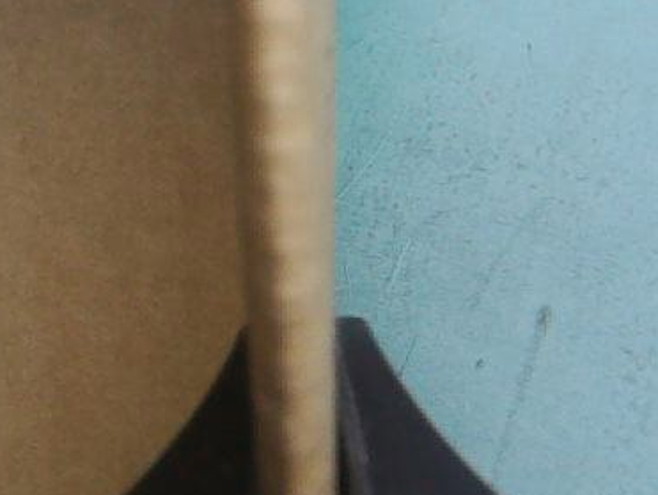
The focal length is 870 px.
Input: Which is nearer in depth, point (194, 455) or point (531, 68)?
A: point (194, 455) B: point (531, 68)
Output: A: point (194, 455)
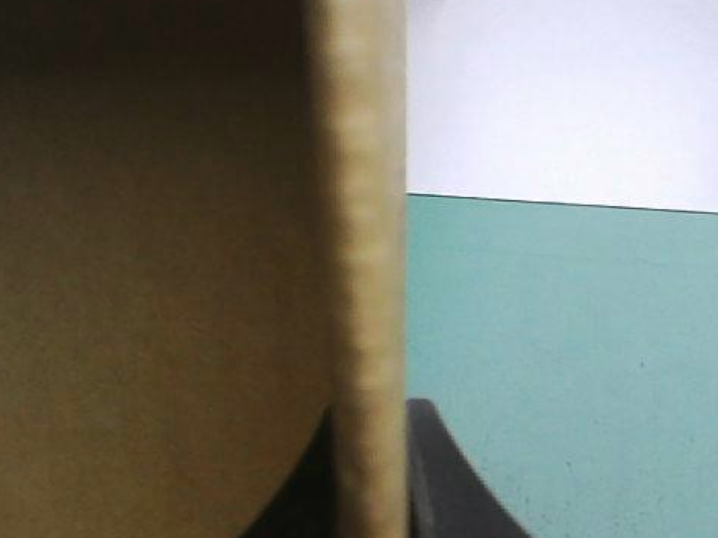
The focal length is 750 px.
Input: Which is nearer in depth, point (40, 472) or point (532, 385)?
A: point (40, 472) B: point (532, 385)
Output: A: point (40, 472)
